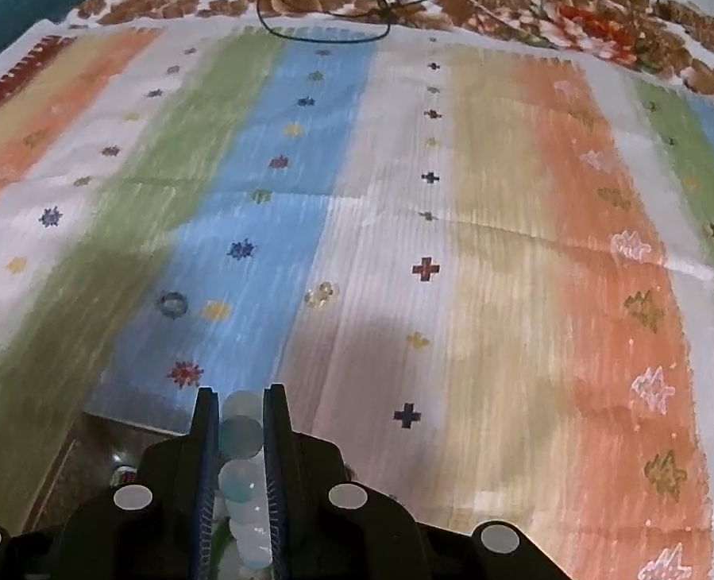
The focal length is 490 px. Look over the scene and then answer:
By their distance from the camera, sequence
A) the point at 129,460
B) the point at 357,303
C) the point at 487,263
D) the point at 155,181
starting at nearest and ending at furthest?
the point at 129,460 → the point at 357,303 → the point at 487,263 → the point at 155,181

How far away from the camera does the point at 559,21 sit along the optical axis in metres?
0.688

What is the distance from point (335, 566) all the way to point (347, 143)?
434 millimetres

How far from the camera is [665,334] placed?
33.5 cm

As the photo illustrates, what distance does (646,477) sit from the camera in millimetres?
262

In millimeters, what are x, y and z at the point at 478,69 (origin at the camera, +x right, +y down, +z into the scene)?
(171, -282, 583)

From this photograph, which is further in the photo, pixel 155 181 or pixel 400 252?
pixel 155 181

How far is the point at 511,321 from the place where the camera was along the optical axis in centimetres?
33.5

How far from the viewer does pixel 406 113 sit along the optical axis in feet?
1.647

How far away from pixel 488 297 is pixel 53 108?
568 millimetres

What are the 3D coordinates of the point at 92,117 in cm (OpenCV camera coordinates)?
(-30.8, -21.2, 49.7)

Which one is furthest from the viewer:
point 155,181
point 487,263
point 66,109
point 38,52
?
point 38,52

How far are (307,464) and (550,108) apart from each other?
56.7 cm

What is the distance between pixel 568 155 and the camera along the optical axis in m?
0.473

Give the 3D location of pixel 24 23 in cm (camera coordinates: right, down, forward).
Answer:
(-58.0, -50.4, 64.4)

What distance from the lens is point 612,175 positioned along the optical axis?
18.04 inches

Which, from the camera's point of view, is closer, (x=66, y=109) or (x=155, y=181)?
(x=155, y=181)

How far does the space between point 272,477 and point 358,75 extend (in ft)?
1.813

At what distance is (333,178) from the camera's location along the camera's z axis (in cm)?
42.6

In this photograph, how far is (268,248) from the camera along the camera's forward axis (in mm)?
371

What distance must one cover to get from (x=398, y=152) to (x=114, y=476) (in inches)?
14.40

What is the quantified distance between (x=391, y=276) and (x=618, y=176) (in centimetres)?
29.8

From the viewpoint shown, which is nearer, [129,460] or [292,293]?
[129,460]
